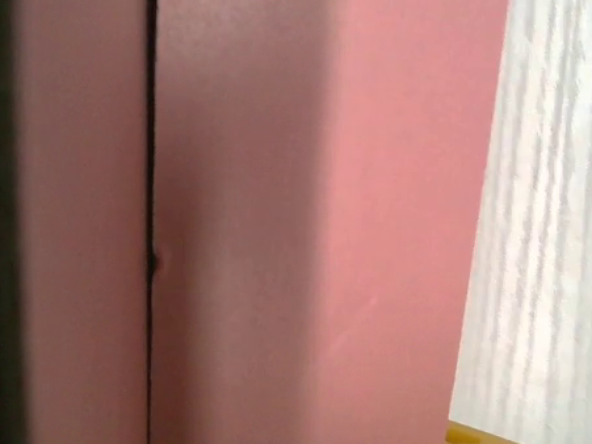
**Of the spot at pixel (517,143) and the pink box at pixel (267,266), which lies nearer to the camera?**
pink box at pixel (267,266)

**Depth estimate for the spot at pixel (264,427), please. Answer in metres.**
0.061

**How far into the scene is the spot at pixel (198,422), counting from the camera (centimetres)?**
6.1

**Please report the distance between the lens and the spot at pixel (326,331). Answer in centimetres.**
6.1

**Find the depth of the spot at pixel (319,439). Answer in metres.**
0.062

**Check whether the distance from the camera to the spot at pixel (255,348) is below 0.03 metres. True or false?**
false

